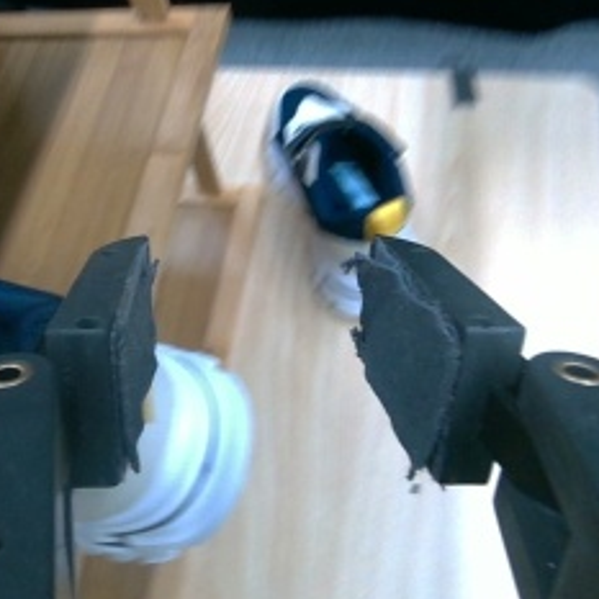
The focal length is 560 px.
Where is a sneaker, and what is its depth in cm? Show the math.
Location: (335, 158)
Edge pixels: (310, 206), (403, 175)
Size in pixels = √((403 - 310)² + (206 - 175)²) = 98 px
True size ≈ 6.9 cm
Depth = focal length × true size / size in pixels = 560 × 6.9 / 98 = 39.4 cm
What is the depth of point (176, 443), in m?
0.179
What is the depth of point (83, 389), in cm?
8.2
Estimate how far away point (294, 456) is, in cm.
40.2
